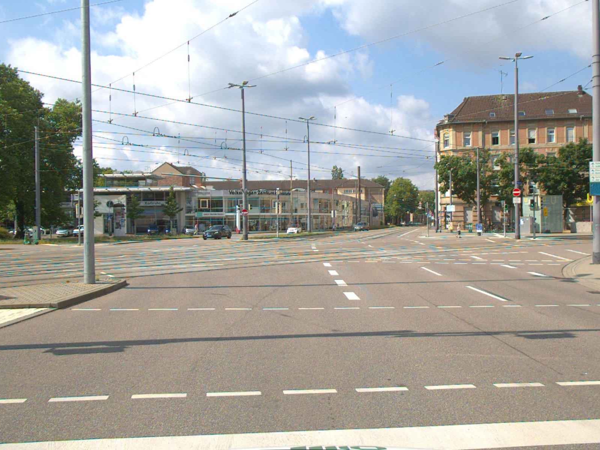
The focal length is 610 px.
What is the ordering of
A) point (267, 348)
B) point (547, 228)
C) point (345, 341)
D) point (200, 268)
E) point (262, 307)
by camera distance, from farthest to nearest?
point (547, 228), point (200, 268), point (262, 307), point (345, 341), point (267, 348)

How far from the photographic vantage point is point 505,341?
27.6 ft

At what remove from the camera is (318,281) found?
56.0 feet

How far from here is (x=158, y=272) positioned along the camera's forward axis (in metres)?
19.6

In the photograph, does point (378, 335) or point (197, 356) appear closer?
point (197, 356)

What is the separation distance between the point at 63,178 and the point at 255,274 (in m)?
61.9

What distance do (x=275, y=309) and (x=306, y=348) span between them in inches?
148

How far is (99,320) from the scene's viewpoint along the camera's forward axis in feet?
32.7

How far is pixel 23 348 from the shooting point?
25.1ft

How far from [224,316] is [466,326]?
406cm

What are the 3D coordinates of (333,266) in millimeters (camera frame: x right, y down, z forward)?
(1224, 1414, 21973)

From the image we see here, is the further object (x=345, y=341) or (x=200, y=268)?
(x=200, y=268)

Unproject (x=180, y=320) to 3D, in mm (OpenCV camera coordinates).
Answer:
(-1967, 1507, 10043)

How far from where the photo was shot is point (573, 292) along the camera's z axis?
1480cm

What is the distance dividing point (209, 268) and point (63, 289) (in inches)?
311

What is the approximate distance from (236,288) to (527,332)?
8080mm

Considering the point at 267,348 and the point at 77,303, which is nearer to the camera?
the point at 267,348

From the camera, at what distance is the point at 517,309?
1166 cm

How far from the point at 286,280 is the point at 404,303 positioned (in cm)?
559

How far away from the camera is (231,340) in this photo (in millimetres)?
8207

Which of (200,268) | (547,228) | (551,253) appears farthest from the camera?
(547,228)

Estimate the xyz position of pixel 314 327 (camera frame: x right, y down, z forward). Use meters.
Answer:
(0.22, 1.55, 9.57)

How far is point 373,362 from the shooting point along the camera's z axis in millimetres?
6997
